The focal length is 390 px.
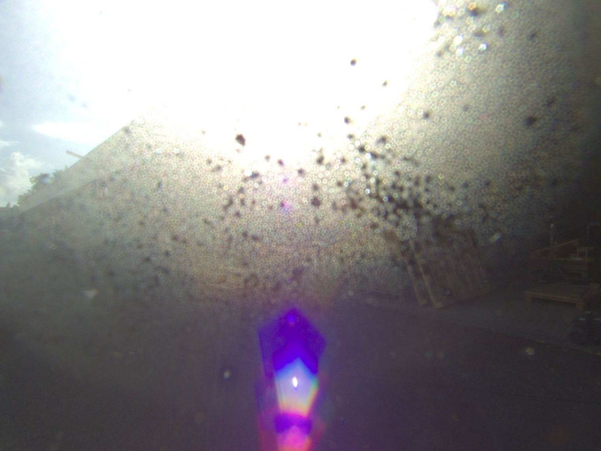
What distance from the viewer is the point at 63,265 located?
42.2 ft

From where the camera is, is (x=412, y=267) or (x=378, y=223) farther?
(x=378, y=223)

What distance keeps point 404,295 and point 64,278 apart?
8537 mm

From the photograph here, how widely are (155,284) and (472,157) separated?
16.5 metres

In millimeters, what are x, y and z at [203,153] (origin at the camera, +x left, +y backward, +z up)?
(5575, -22016, 3957)

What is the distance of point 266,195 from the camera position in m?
14.8

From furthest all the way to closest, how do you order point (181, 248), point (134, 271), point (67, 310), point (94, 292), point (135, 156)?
point (135, 156), point (181, 248), point (134, 271), point (94, 292), point (67, 310)

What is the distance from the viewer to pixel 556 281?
8.03 meters

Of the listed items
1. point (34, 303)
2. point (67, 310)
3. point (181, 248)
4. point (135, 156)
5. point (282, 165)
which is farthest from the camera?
point (282, 165)

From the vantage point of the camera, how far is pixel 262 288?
25.7 feet

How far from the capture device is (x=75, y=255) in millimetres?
16667

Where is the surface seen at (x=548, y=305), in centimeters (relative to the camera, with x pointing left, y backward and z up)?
(-394, -629, -122)

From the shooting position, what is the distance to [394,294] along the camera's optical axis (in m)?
6.53

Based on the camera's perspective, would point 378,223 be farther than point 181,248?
No

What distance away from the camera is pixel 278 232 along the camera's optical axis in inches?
373

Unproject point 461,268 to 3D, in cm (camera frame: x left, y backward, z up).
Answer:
(-284, -692, -72)

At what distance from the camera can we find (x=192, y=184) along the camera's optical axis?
35237 millimetres

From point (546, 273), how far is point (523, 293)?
65.9 inches

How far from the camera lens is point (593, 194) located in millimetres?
16040

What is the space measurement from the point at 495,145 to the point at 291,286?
42.9 ft

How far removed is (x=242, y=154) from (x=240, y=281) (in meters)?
15.1

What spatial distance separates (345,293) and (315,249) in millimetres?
1384

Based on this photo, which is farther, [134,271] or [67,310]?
[134,271]
